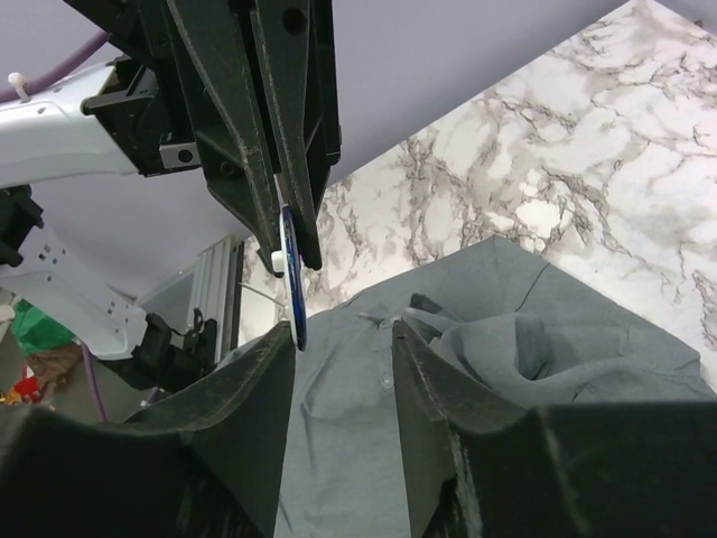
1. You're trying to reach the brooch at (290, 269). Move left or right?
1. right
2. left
2
